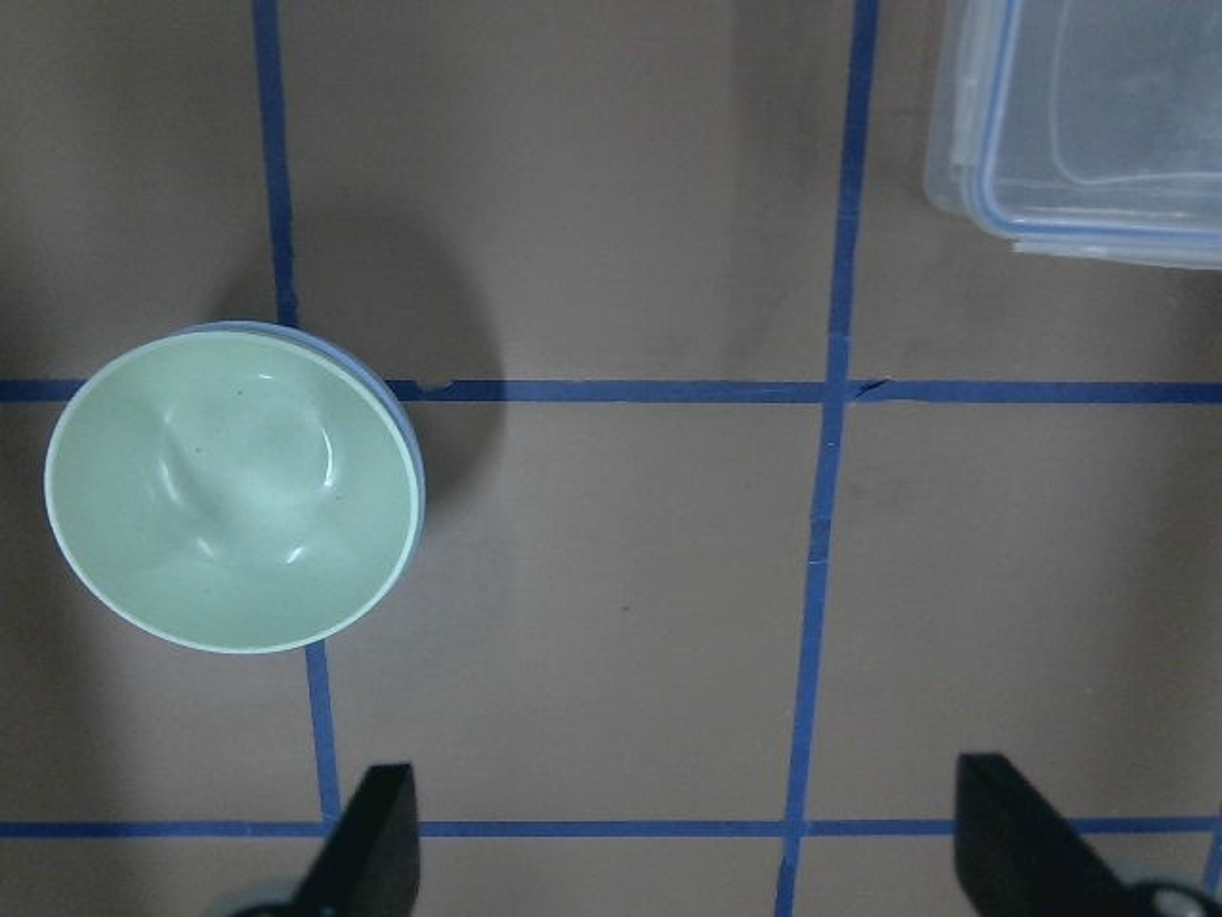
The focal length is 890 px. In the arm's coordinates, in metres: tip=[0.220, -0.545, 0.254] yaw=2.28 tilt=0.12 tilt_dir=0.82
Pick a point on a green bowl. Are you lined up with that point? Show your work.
Green bowl: at (235, 482)
Spot straight below the gripper: (633, 454)
Offset right in the image ≈ -0.180 m
Offset up in the image ≈ -0.005 m
Image right, in the arm's axes = (cos(yaw), sin(yaw)) = (cos(2.28), sin(2.28)) = (-0.651, 0.759)
Image up, in the arm's axes = (-sin(yaw), cos(yaw)) = (-0.759, -0.651)
Move = offset right * image right + offset up * image up = -0.180 * (-0.651, 0.759) + (-0.005) * (-0.759, -0.651) = (0.121, -0.133) m
New position = tip + move = (0.220, -0.545) + (0.121, -0.133) = (0.341, -0.678) m
Length of the move = sqrt(0.121^2 + (-0.133)^2) = 0.180 m
Lined up (within 0.02 m)? 0.180 >= 0.02, so no
